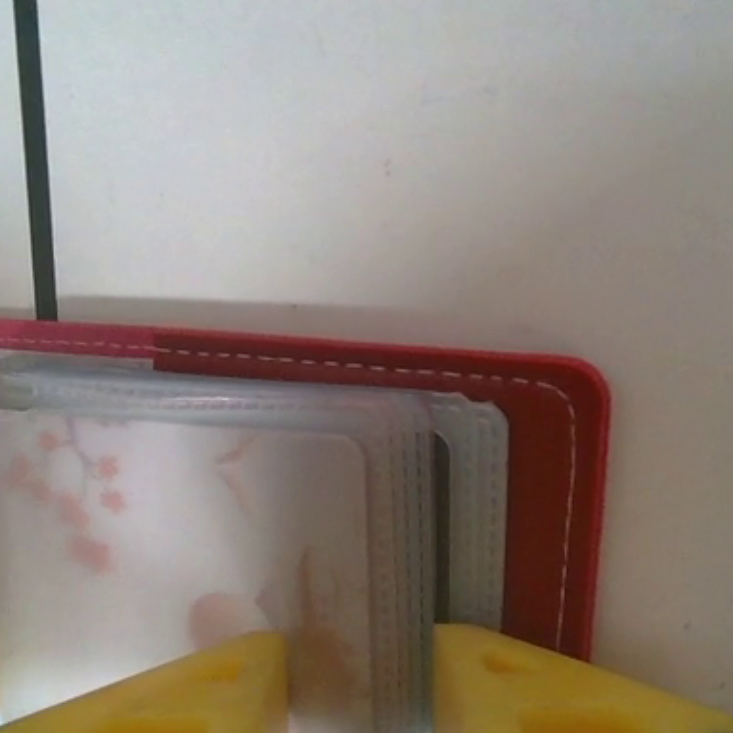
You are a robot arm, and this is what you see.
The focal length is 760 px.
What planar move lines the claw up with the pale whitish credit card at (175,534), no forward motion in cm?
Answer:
left 2.3, then up 1.4
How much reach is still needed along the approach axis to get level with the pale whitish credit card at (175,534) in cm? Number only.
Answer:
0.8
